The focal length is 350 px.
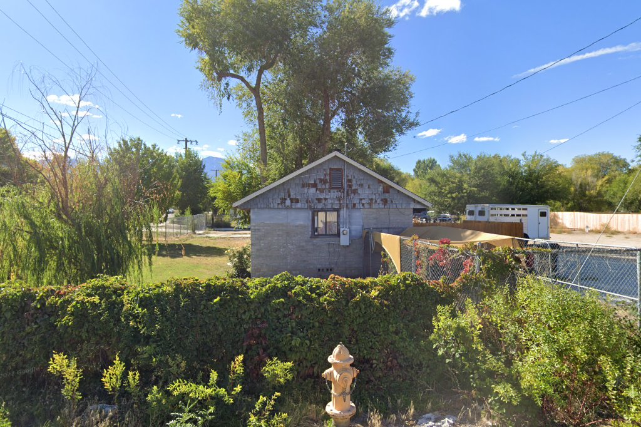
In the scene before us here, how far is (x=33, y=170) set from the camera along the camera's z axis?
7.32 meters

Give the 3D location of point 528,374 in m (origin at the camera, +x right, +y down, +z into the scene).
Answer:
(2.06, 1.59, 3.50)

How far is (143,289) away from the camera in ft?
14.7

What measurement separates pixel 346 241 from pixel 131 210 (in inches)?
302

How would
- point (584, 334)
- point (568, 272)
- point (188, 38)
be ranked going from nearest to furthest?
point (584, 334) < point (568, 272) < point (188, 38)

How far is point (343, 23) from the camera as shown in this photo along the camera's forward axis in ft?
78.9

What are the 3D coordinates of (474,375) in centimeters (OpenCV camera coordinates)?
(181, 191, 417)

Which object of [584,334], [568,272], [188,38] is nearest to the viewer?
[584,334]

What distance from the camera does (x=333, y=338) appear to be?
443cm

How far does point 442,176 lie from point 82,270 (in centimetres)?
3742

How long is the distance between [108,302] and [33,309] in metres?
0.87

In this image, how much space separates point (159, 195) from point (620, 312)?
373 inches

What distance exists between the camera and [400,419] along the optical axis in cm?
395

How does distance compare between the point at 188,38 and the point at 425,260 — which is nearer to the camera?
the point at 425,260

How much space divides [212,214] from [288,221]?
1418 inches

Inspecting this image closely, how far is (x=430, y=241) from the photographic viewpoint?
7.77 m

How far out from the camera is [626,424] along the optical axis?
2.97 meters

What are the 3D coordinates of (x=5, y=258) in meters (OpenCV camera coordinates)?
(-5.87, 0.84, 6.58)

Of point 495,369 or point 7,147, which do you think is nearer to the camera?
point 495,369

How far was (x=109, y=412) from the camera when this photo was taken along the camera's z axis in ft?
12.5

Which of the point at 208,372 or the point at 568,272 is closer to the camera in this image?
the point at 208,372

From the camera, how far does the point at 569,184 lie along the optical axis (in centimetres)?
4453

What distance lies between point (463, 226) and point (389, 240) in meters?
11.9
